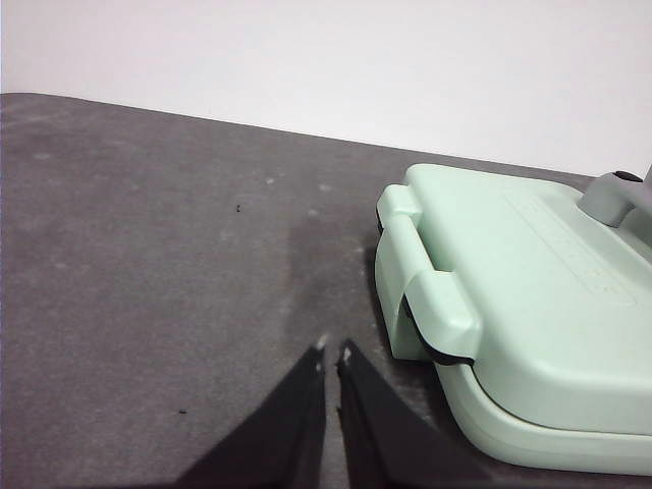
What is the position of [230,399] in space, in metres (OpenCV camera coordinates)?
(-0.058, 0.087, 0.261)

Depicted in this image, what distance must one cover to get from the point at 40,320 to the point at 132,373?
75 millimetres

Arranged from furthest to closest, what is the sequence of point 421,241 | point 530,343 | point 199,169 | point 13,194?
point 199,169, point 13,194, point 421,241, point 530,343

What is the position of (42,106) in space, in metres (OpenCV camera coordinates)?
(-0.388, -0.184, 0.618)

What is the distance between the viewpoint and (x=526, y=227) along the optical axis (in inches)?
12.65

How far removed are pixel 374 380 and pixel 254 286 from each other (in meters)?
0.268

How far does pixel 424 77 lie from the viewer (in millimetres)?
686

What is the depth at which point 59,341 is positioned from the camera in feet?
0.899

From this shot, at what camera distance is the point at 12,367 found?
0.253 metres

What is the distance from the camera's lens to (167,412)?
24.7 cm

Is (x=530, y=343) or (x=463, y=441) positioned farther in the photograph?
(x=463, y=441)

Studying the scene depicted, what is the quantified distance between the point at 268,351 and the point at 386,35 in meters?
0.519

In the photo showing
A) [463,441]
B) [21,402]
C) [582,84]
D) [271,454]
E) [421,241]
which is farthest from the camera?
[582,84]

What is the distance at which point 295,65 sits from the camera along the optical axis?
25.95 inches

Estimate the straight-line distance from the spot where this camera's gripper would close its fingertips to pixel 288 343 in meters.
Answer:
0.191

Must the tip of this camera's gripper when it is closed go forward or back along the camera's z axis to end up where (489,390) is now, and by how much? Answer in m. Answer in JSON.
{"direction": "forward", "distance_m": 0.097}

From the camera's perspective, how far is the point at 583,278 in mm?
272

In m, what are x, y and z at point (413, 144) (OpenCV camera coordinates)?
(0.126, -0.160, 0.737)

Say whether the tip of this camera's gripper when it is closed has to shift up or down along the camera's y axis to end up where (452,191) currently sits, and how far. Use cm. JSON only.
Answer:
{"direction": "up", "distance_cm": 7.1}

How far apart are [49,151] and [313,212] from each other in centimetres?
28.8

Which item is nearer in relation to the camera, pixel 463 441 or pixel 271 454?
pixel 271 454

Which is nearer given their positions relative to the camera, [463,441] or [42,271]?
[463,441]

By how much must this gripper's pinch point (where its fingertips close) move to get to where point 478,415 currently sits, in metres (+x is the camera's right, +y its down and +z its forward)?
(0.069, 0.054, 0.104)

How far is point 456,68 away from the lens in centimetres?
68.4

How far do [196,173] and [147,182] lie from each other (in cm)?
5.7

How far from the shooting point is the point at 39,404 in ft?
0.777

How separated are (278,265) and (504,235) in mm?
180
